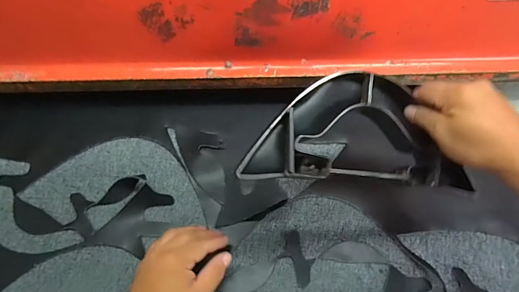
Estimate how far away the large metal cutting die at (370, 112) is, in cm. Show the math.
Endpoints: (234, 172), (470, 181)
Real size ≈ 24.5 cm
Size in the image = sqrt((470 - 234)^2 + (181 - 172)^2) = 236 px
Focal length ≈ 350 px
Distance = focal length * real size / size in the image = 350 * 24.5 / 236 = 36.3 cm
